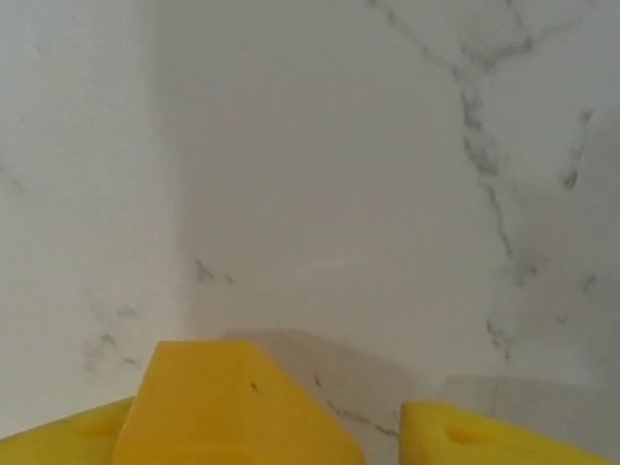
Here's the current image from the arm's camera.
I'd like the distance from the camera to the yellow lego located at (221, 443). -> about 2.7 inches
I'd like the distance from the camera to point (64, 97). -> about 4.1 inches
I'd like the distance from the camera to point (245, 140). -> about 4.2 inches
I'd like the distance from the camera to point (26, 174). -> about 4.2 inches
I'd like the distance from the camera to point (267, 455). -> about 2.8 inches
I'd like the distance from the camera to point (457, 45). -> about 4.2 inches
